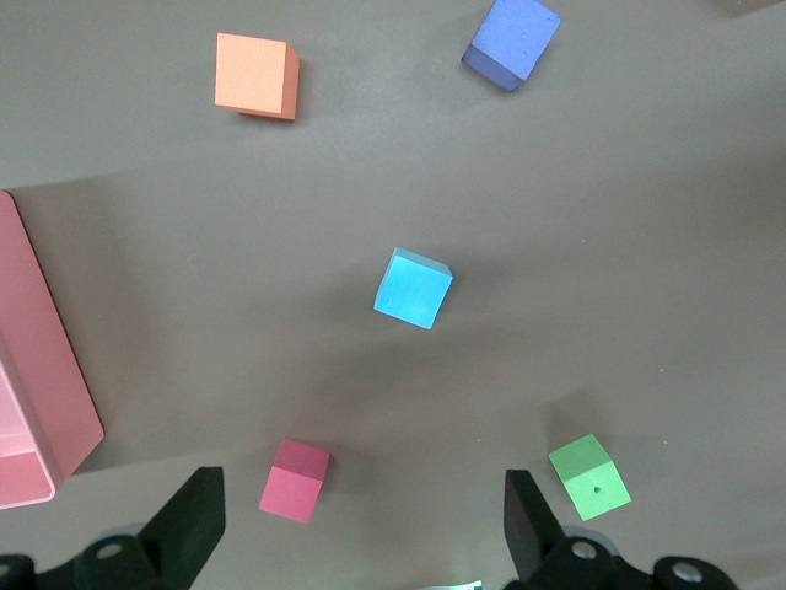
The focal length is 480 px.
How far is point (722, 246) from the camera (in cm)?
52.1
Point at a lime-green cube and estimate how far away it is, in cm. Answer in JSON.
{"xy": [585, 467], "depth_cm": 53.7}
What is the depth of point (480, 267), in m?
0.526
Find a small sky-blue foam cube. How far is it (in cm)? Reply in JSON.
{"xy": [415, 282], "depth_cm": 46.9}
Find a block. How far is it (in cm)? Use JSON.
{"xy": [517, 30], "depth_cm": 41.2}
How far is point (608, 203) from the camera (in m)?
0.508
